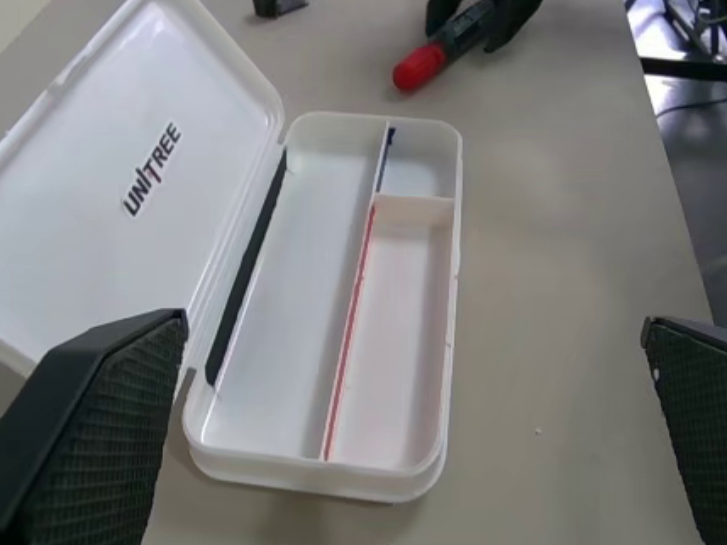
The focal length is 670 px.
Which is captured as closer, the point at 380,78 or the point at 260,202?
the point at 260,202

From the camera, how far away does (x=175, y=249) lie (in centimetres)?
24.2

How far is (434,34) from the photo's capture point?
400mm

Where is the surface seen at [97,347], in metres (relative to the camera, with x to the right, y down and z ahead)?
(-0.031, 0.009, 0.079)

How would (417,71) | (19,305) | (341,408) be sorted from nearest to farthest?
(19,305)
(341,408)
(417,71)

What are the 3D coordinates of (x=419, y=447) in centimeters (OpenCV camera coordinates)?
(1.9, 6.0, 22.9)

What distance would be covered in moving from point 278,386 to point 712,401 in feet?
0.589

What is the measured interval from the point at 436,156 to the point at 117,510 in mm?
292

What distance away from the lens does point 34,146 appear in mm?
209

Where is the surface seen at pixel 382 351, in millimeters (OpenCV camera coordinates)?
(7, 31, 259)

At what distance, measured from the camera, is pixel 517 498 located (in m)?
0.220

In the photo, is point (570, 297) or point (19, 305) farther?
point (570, 297)

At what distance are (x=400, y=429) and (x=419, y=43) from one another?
0.957ft

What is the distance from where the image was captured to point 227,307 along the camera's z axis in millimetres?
256

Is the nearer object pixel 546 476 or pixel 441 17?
pixel 546 476

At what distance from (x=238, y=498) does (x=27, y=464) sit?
171mm

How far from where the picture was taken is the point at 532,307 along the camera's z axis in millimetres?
280

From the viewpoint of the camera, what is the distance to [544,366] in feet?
0.848

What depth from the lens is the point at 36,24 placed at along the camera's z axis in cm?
46.5

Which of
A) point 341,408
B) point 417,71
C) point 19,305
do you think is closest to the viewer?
point 19,305

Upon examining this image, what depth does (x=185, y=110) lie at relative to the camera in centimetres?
26.8

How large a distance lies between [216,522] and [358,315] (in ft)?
0.315
